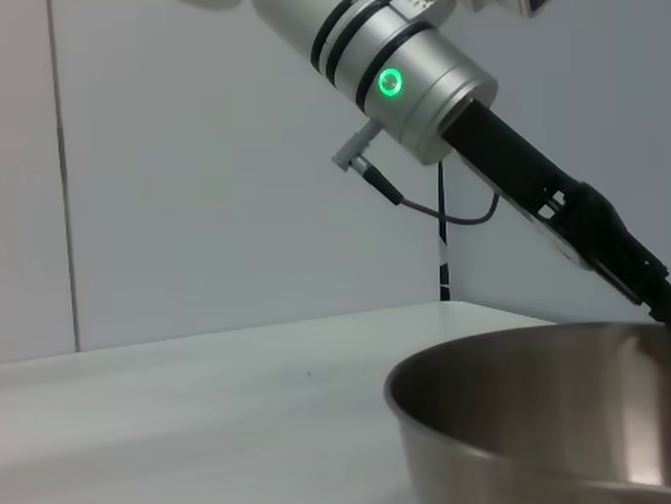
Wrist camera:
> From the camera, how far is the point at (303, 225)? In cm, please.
Its depth is about 96.4 centimetres.
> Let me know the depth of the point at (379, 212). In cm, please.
The camera is 100.2 centimetres from the point at (379, 212).
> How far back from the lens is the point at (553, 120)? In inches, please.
Depth: 33.3 inches.
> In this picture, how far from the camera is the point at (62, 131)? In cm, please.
It's roughly 84.6 centimetres from the lens.
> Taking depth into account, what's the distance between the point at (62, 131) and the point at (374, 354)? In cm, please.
Roughly 35.4 centimetres in a straight line.
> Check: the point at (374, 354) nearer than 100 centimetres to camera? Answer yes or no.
Yes.
